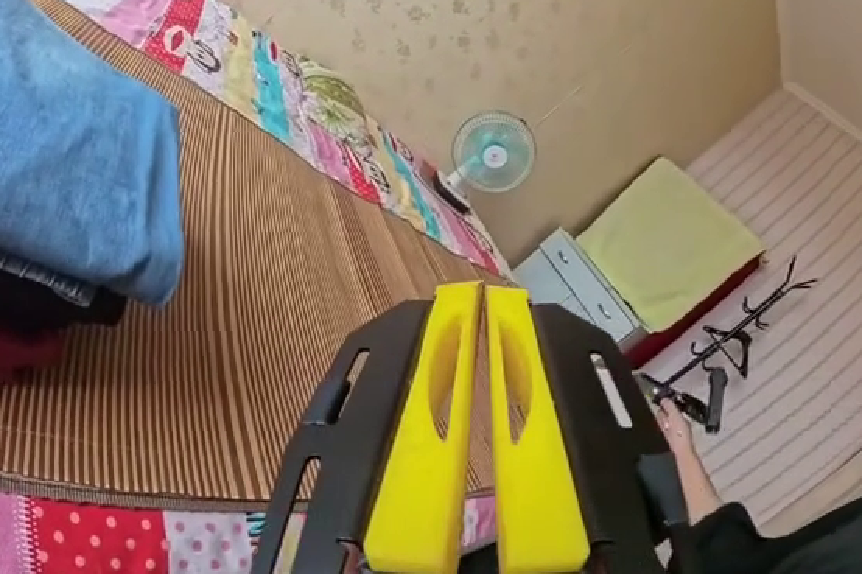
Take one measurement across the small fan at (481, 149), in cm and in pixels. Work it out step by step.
Real span ≈ 43.0 cm
Endpoints: (469, 118), (498, 192)
Span in pixels = √((498 - 469)² + (192 - 118)²) = 79 px
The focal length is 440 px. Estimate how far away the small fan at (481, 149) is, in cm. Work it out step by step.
Distance = focal length · real span / span in pixels = 440 · 43.0 / 79 = 239.5 cm
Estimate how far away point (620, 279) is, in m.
3.262
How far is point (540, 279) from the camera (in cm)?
338.1
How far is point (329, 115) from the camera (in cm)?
157.5
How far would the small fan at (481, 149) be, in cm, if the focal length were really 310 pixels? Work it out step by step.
Distance = focal length · real span / span in pixels = 310 · 43.0 / 79 = 168.7 cm
